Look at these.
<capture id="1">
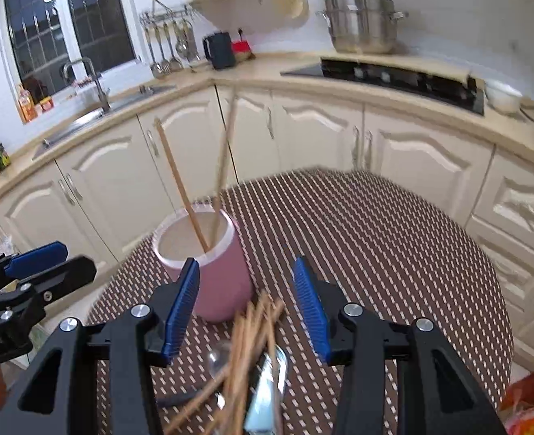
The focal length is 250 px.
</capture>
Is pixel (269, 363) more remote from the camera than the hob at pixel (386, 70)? No
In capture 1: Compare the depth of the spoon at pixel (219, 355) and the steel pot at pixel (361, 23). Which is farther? The steel pot
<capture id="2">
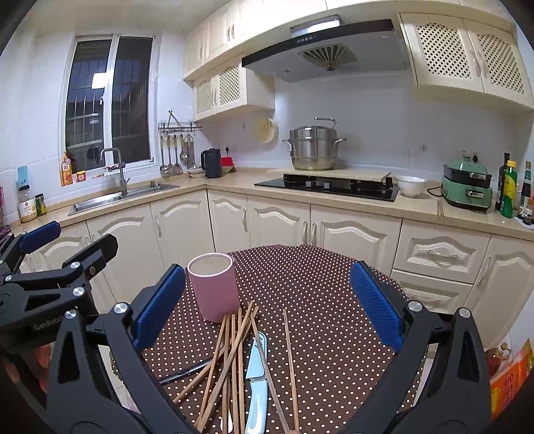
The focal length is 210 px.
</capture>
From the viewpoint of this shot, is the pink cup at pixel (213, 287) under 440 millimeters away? Yes
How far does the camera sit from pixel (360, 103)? 1089 millimeters
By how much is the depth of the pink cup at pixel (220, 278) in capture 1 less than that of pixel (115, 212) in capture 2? 718 millimeters
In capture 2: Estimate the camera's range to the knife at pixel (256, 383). 208 millimeters
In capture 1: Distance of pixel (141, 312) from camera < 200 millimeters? Yes
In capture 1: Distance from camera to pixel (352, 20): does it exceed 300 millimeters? Yes
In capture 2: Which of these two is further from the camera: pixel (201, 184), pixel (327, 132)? Pixel (201, 184)
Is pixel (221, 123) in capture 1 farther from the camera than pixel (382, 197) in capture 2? Yes
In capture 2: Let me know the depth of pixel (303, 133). 1046 millimeters
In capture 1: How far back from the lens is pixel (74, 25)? 878 millimeters
